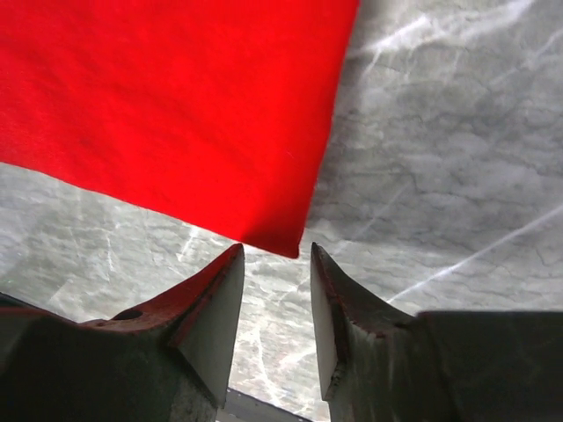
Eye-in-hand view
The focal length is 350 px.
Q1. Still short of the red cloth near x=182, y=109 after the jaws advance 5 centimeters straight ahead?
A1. No

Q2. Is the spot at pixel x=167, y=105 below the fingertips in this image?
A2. No

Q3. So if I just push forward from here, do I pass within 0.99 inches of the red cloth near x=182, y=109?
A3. No

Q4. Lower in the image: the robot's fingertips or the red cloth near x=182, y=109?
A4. The robot's fingertips

